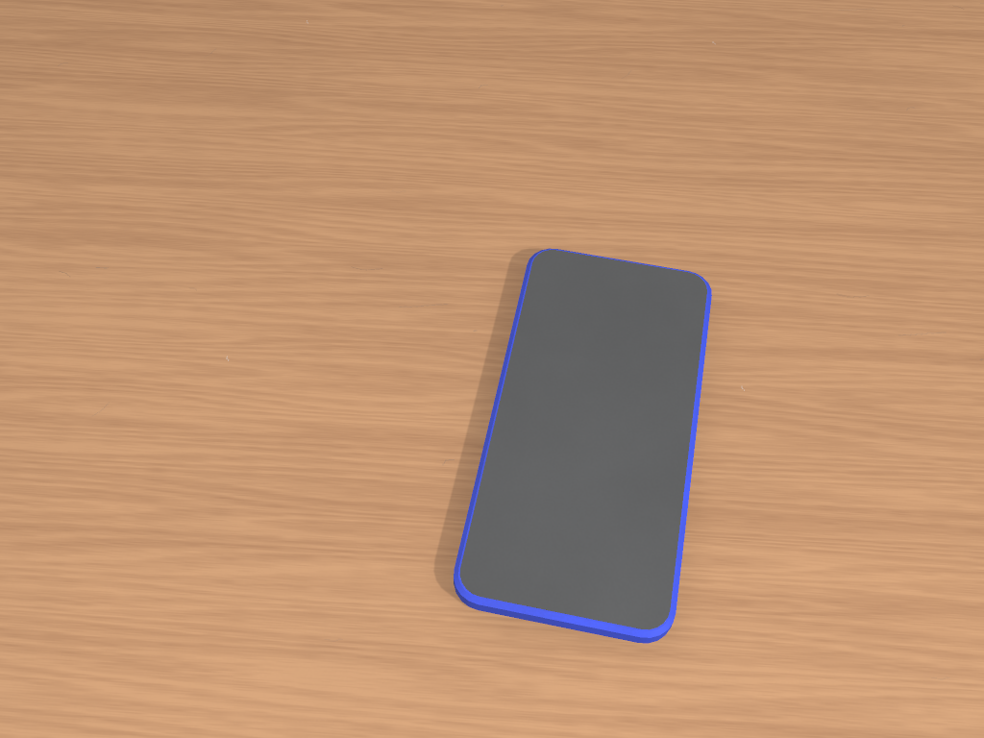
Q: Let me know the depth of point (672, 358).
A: Looks like 36.7 cm.
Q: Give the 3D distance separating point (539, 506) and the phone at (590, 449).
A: Around 2.7 cm.
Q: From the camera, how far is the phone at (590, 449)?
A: Somewhere near 34.7 cm.
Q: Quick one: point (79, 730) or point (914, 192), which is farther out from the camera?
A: Point (914, 192) is the more distant one.
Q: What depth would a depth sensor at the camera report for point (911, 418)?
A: Its depth is about 36.5 cm.
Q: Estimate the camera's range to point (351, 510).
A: Estimated at 34.3 cm.
